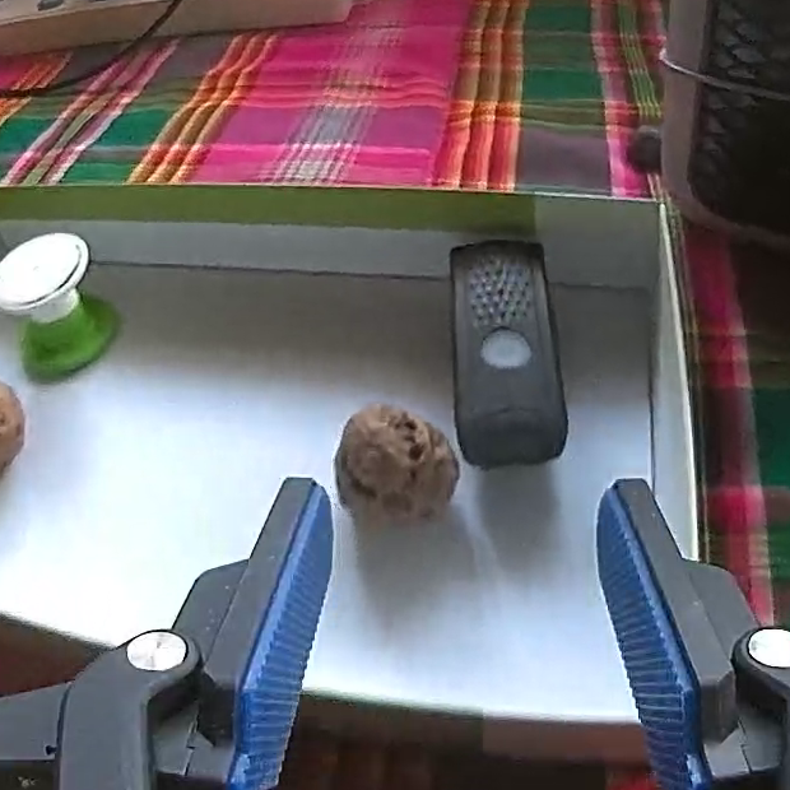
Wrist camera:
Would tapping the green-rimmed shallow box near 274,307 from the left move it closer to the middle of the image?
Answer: yes
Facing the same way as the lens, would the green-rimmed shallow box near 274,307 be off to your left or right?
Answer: left
